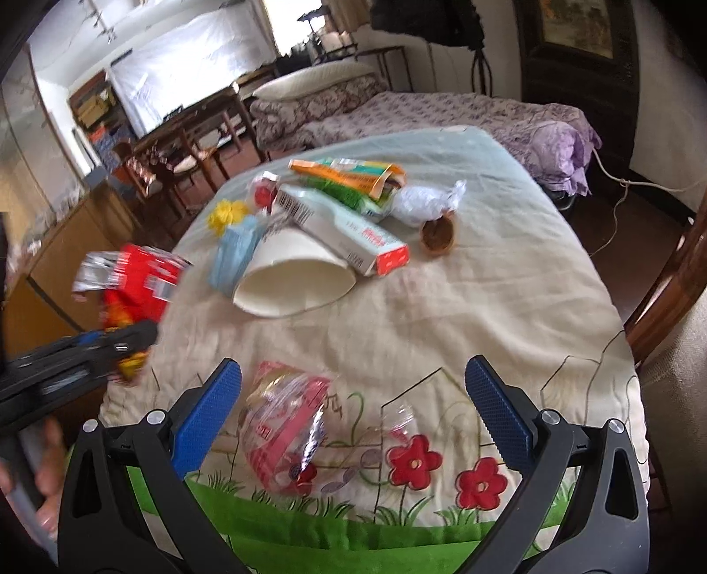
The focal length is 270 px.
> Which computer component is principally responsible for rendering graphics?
The graphics processing unit (GPU)
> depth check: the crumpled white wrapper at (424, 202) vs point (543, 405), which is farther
the crumpled white wrapper at (424, 202)
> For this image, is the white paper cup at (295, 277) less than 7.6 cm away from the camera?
no
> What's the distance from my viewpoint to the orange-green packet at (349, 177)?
approximately 23.9 cm
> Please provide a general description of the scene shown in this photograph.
A table covered with a decorated cloth holds a pile of wrappers, packets and other discarded items, with further packaging nearer the camera. A pair of gripper jaws reaches over the table, and another gripper on the left holds a packet. A bed and wooden furniture are visible in the room behind.
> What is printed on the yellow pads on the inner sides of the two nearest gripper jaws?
The pads on those jaws are blue rather than yellow, and no print is visible on them.
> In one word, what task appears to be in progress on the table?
Tidying
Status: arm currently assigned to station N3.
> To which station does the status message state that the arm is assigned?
Station N3
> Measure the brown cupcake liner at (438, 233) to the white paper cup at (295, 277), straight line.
approximately 11.0 cm
